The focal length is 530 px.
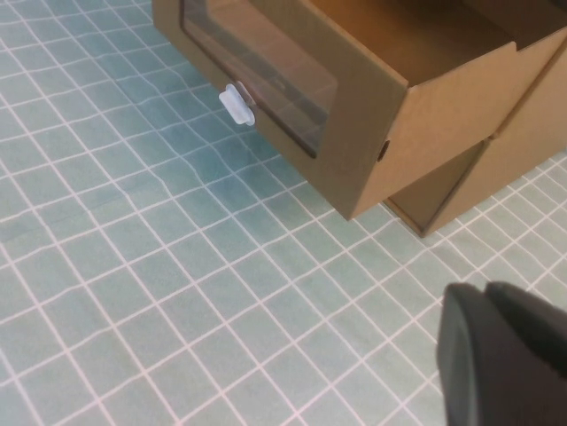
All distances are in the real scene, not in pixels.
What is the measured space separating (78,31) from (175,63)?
13.0 centimetres

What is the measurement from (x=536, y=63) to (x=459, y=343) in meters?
0.367

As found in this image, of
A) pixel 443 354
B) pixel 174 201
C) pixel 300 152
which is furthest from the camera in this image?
pixel 174 201

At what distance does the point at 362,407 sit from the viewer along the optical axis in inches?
17.62

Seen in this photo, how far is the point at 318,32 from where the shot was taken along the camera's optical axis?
1.052 ft

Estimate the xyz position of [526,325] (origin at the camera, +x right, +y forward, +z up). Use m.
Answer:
(0.044, 0.094, -0.019)

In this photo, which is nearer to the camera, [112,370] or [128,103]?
[112,370]

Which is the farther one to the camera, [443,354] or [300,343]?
[300,343]

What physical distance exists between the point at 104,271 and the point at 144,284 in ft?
0.122

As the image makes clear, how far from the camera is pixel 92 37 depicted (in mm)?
696

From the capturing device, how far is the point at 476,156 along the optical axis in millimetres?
483

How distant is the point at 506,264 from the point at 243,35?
0.394 meters

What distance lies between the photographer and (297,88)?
36.8 cm

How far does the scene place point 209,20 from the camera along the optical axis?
0.442 metres

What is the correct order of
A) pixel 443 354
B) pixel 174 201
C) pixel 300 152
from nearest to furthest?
pixel 443 354, pixel 300 152, pixel 174 201

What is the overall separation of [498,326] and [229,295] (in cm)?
40.7

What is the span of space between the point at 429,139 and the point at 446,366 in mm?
271

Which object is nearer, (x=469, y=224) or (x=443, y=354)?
(x=443, y=354)

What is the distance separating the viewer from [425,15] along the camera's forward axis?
1.763 ft

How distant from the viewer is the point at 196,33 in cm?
46.3

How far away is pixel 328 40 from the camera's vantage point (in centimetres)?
31.6

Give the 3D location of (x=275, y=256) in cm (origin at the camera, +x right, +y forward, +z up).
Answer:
(-0.1, 52.9, -3.7)

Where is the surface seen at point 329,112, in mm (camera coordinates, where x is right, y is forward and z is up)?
(34, 342, 68)
